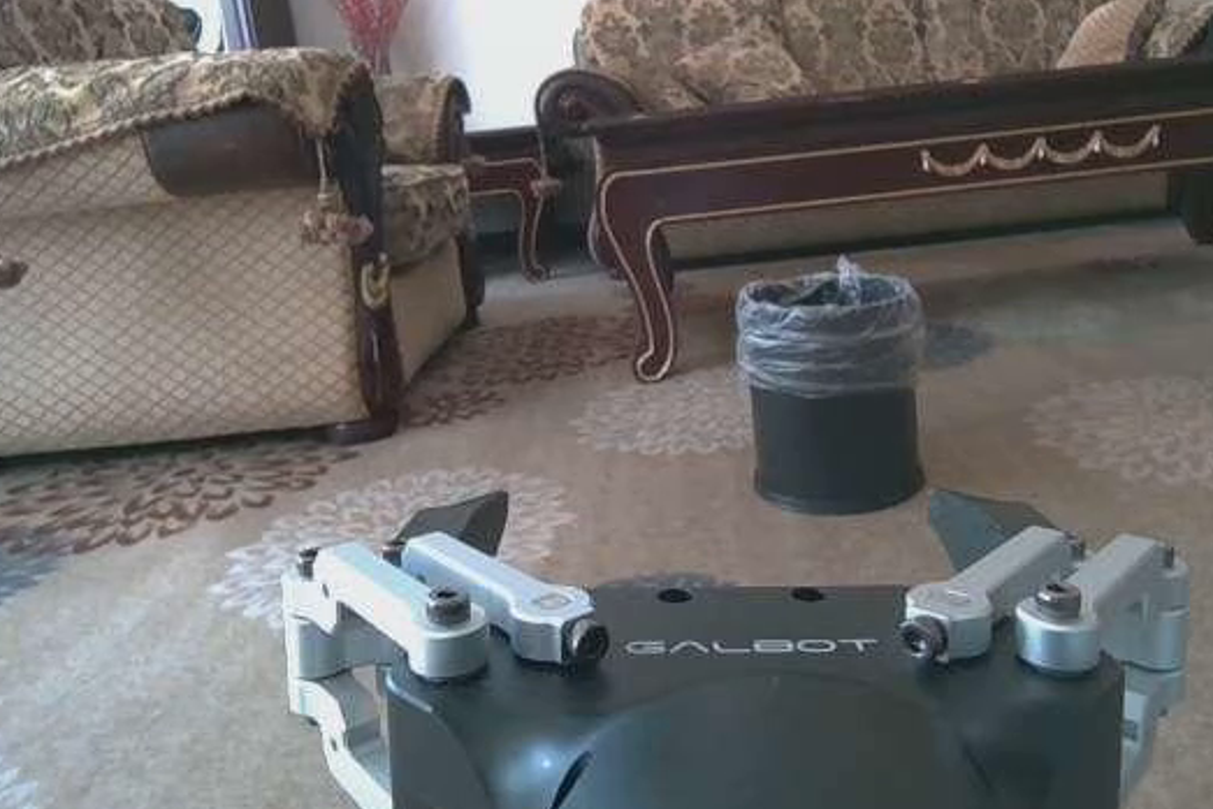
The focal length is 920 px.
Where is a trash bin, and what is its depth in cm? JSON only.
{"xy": [826, 344], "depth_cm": 109.5}
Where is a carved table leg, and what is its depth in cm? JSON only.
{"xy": [1204, 188], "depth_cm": 238.4}
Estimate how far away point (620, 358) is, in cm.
197.6
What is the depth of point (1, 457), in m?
1.58
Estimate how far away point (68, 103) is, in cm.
132.0
